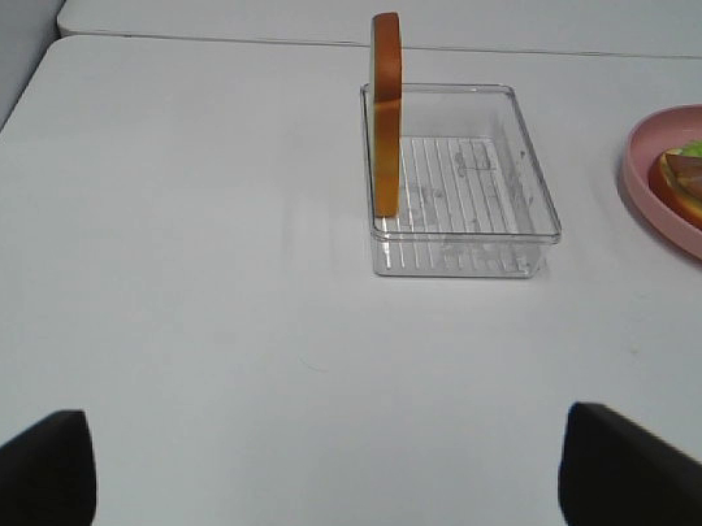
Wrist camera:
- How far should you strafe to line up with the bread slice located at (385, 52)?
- Around 4.6 cm to the right.
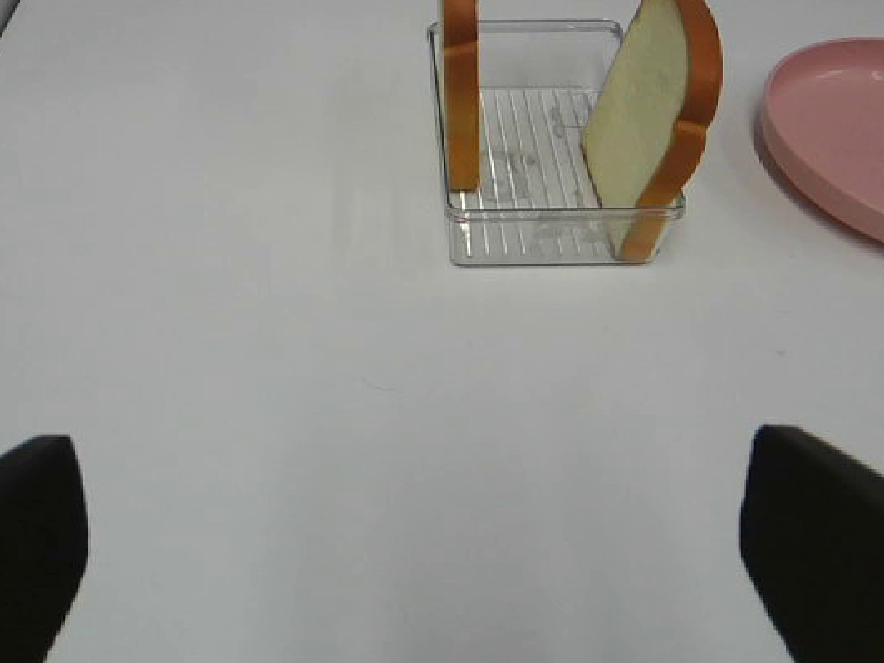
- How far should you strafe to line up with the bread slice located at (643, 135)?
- Around 13.3 cm to the right.
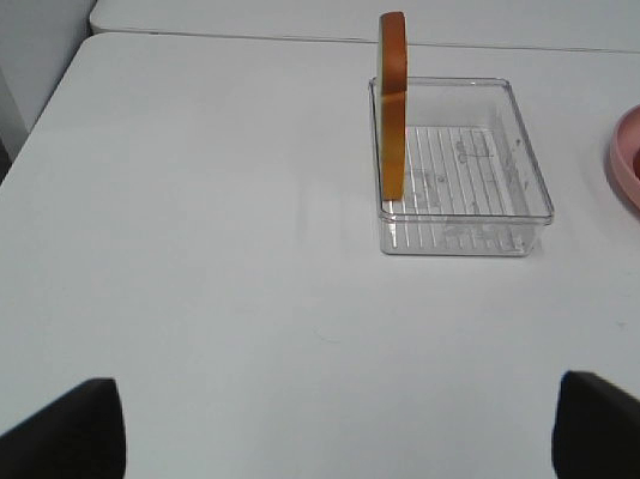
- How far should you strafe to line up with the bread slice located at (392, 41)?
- Around 4.7 cm to the right.
